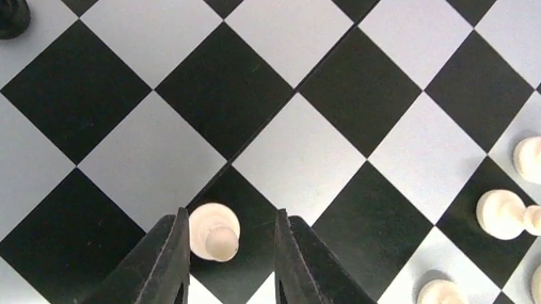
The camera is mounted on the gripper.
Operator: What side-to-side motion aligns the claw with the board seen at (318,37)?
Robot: Right 28 mm.
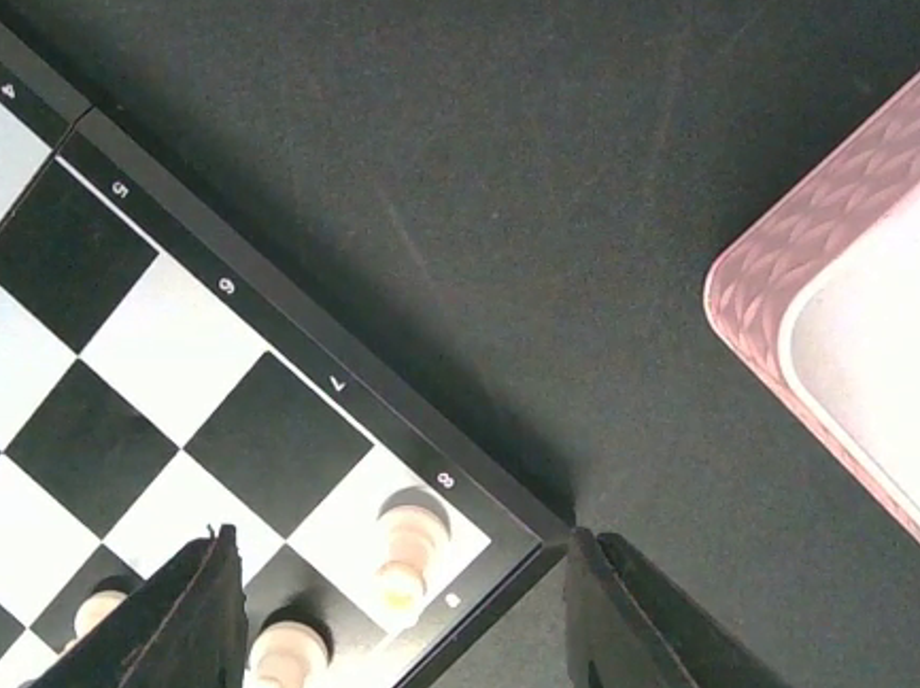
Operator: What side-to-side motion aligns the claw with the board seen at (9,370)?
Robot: Left 89 mm.
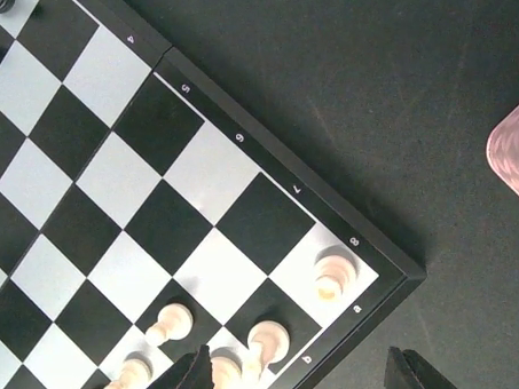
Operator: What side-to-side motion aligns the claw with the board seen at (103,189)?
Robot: Left 88 mm.
